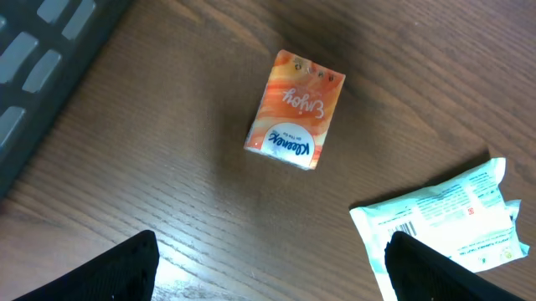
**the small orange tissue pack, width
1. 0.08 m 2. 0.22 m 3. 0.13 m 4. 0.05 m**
4. 0.05 m

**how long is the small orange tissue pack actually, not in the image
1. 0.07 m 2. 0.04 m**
1. 0.07 m

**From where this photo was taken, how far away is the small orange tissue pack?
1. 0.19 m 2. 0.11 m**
1. 0.19 m

